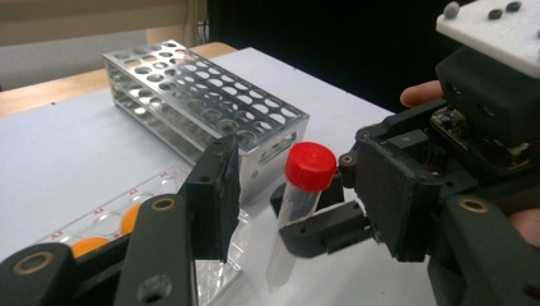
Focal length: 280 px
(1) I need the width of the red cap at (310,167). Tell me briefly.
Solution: To fit around the red cap at (310,167), the fingers should spread 1.9 cm.
